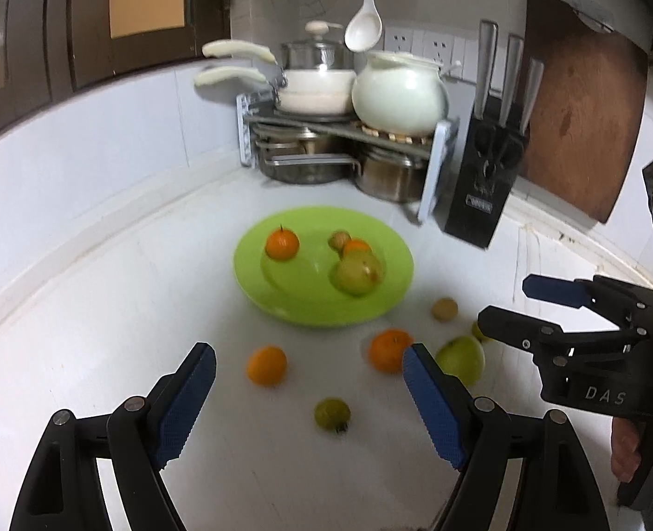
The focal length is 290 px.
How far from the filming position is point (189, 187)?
495 millimetres

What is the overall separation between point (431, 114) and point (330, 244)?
24.2 cm

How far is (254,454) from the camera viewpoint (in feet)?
0.614

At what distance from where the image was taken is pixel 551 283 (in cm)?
16.1

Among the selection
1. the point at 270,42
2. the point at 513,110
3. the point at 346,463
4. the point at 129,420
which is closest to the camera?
the point at 129,420

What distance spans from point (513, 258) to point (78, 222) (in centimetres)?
71.6

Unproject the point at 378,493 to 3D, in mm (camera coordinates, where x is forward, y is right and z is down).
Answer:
(167, 44, 176)

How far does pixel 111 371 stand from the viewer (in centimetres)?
21.9

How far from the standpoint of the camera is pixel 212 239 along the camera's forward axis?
39.2 cm

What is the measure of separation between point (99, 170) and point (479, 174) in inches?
23.13

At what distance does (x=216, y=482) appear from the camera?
163 millimetres

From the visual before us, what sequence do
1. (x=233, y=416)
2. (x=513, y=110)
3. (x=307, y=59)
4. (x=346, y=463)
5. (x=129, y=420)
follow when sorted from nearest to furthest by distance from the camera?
(x=129, y=420), (x=346, y=463), (x=233, y=416), (x=513, y=110), (x=307, y=59)

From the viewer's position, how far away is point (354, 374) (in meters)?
0.250

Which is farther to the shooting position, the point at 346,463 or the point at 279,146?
the point at 279,146

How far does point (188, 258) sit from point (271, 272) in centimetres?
12.5

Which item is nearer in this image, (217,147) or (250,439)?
(250,439)

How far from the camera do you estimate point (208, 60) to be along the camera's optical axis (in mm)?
421

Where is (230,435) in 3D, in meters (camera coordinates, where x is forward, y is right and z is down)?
(0.197, -0.077, 0.141)

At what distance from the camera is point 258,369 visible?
0.222 metres

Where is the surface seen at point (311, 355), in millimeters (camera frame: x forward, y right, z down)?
(264, -14, 86)

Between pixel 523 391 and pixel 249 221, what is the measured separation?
43.8 cm

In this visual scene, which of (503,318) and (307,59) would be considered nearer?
(503,318)

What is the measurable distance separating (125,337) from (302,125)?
41.3 cm
